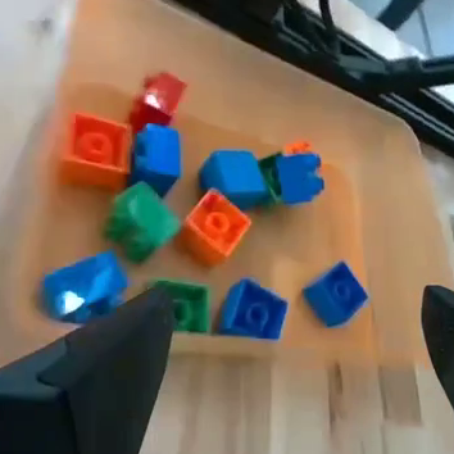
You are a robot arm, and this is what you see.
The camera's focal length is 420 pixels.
[request] Sweeping your eyes across from the left edge, would the small blue block at (335, 295) be seen after or before the midpoint?
a: after
b: before
[reply] a
[request] Between the green block at (141, 223) and the green cube at (267, 162), which has the larger pixel column number, counting from the image's left edge: the green cube at (267, 162) or the green block at (141, 223)?
a: the green cube
b: the green block
[reply] a
[request] Suppose the photo is turned upside down. Does the green block at (141, 223) end up nearer the bottom than the small blue block at (335, 295)?
a: yes
b: no
[reply] a
[request] Setting something down next to the green block at (141, 223) but not between the small blue block at (335, 295) and the green block at (141, 223), which side of the green block at (141, 223) should it go, left or right?
a: left
b: right
[reply] a
